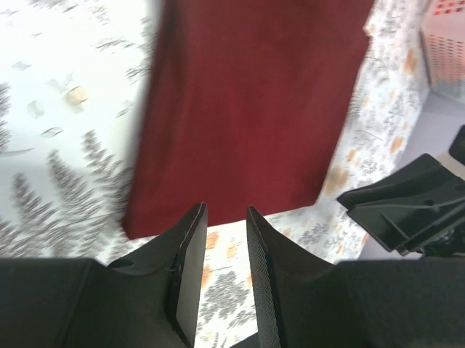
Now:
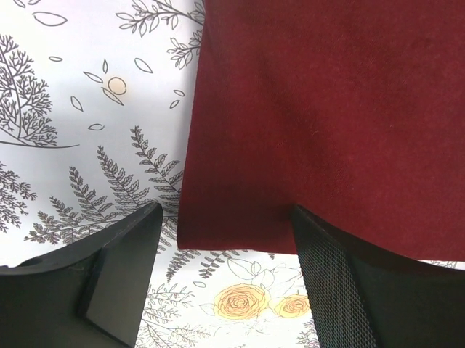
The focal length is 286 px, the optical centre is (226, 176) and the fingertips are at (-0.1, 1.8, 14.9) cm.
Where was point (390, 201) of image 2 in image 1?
[255, 176]
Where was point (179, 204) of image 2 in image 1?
[125, 202]
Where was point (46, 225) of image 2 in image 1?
out of view
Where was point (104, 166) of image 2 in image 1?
[55, 169]
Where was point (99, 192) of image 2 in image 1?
[46, 198]
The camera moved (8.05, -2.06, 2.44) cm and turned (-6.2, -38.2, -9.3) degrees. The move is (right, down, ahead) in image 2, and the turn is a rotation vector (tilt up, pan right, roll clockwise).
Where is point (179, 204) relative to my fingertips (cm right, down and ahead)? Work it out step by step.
Same point in image 1: (125, 202)
Lens distortion: small
Corrected for the turn = (125, 202) rotated by (6.2, 38.2, 9.3) degrees = (322, 169)
Disparity in x = 322 - 179 = 143 px
Pixels from centre = 322 - 226 = 96 px
Depth = (focal length · move right - pixels from centre · move ahead) / disparity = (286 · 8.05 - 96 · 2.44) / 143 = (2302.3 - 234.24) / 143 = 2068.06 / 143 = 14.5 cm
Right of the camera = (x - centre x) · depth / focal length = (179 - 226) · 14.5 / 286 = -2.4 cm
Down from the camera = (y - centre y) · depth / focal length = (204 - 176) · 14.5 / 286 = 1.4 cm
Offset = (right, down, depth) - fingertips = (-2.4, 1.4, 14.5) - (-0.1, 1.8, 14.9) = (-2.3, -0.4, -0.4) cm
Between the fingers? maybe
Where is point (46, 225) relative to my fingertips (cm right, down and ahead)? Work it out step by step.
Same point in image 1: out of view, so can't triangulate
Depth ≈ 14.8 cm
Right of the camera = (x - centre x) · depth / focal length = (46 - 226) · 14.8 / 286 = -9.3 cm
Down from the camera = (y - centre y) · depth / focal length = (225 - 176) · 14.8 / 286 = 2.5 cm
Offset = (right, down, depth) - fingertips = (-9.3, 2.5, 14.8) - (-0.1, 1.8, 14.9) = (-9.2, 0.7, -0.1) cm
Between the fingers? no
